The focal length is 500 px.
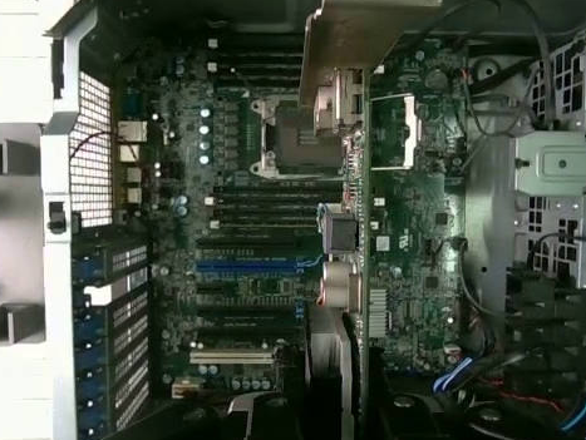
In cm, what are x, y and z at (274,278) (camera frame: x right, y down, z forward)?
(-1.7, 5.4, 45.2)

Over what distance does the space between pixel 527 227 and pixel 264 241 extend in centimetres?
24.6

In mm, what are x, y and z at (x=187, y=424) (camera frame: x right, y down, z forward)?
(-20, 39, 95)

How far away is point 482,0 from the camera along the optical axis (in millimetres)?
350

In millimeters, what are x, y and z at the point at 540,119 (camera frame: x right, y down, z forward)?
(219, -89, 432)

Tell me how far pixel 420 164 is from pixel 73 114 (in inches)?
11.34

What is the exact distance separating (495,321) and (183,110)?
1.126 feet

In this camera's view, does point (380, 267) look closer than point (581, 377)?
No

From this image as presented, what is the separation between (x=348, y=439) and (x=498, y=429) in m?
0.037

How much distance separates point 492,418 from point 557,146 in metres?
0.323

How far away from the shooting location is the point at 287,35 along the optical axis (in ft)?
1.441

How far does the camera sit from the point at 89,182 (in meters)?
0.368

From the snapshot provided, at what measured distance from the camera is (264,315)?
452mm

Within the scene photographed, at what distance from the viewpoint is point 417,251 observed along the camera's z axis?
451 mm

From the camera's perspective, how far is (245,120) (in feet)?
1.459

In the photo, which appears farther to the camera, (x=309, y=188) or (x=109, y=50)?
(x=309, y=188)

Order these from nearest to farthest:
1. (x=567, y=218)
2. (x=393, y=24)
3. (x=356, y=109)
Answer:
(x=393, y=24) < (x=356, y=109) < (x=567, y=218)

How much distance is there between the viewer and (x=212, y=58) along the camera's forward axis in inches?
17.10

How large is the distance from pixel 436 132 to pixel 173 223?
251 mm

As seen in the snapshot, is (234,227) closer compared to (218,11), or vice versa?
(218,11)

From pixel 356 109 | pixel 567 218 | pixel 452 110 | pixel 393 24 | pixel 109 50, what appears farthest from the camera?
pixel 452 110

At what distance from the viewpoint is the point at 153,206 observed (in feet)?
1.439

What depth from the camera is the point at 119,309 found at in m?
0.372
